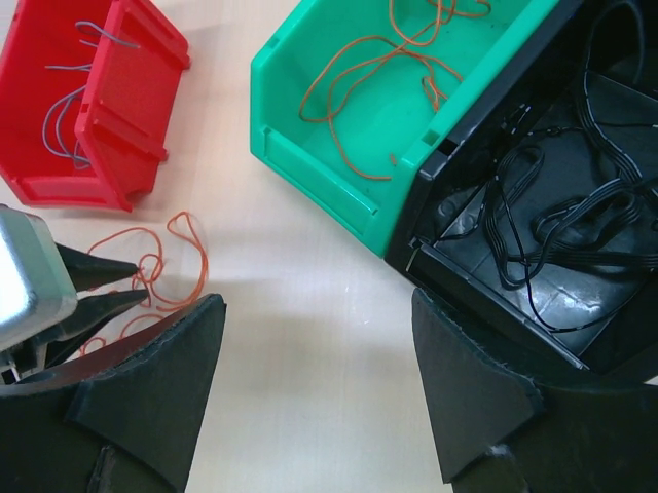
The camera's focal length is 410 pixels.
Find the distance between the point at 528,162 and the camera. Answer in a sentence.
The point at 528,162 has a depth from the camera of 241 mm.
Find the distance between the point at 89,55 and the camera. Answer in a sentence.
The point at 89,55 has a depth from the camera of 378 mm.
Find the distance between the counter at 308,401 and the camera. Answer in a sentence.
The counter at 308,401 has a depth from the camera of 262 mm.
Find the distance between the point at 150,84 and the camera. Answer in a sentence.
The point at 150,84 has a depth from the camera of 326 mm.
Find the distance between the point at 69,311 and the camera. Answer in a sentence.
The point at 69,311 has a depth from the camera of 144 mm.
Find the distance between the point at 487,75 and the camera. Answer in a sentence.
The point at 487,75 has a depth from the camera of 187 mm.
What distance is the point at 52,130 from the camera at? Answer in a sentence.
From the viewpoint of this photo, the point at 52,130 is 348 mm away.
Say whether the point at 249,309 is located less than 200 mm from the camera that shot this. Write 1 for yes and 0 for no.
0
